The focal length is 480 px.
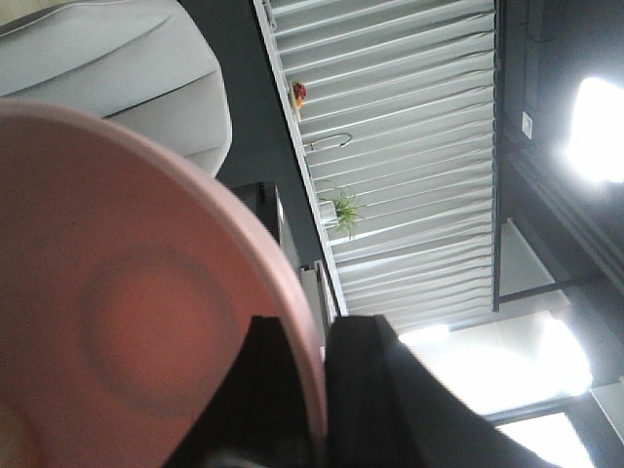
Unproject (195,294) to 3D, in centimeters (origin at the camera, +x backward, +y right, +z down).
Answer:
(-15.2, -3.6, 2.3)

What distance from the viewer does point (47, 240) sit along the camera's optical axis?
0.147 metres

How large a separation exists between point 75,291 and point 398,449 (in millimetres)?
121

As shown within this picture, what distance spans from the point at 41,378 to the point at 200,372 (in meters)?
0.051

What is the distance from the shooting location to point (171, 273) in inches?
5.99

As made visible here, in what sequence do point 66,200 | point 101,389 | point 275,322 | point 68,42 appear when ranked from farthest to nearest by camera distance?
point 68,42 → point 101,389 → point 66,200 → point 275,322

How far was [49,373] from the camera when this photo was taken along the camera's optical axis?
0.156m

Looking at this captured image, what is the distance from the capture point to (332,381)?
9.1 cm

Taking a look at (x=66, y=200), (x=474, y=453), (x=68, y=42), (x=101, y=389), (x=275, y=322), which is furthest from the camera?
(x=68, y=42)

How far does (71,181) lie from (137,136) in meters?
0.038

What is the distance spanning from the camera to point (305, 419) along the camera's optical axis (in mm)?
82

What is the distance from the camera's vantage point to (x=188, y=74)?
40.01 inches

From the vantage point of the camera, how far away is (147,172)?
0.126 m

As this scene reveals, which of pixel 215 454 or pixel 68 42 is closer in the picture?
pixel 215 454

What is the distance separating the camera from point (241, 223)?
3.82 inches

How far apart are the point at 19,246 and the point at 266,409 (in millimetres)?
106

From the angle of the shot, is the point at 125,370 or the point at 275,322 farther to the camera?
the point at 125,370

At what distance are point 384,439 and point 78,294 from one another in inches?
4.63

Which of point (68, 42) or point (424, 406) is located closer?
point (424, 406)

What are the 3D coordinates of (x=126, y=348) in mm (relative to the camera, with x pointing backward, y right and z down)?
(-159, -60, 41)

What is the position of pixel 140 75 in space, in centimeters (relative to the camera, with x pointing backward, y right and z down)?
(-96.2, -33.5, -29.3)

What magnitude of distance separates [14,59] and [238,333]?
858 mm

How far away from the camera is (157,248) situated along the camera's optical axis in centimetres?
14.9
